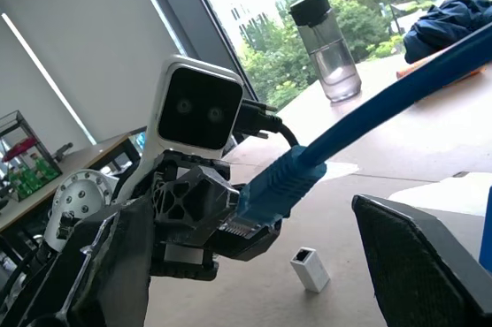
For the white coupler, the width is 2.2 cm.
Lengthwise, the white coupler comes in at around 3.7 cm.
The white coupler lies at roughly 29.0 cm from the camera.
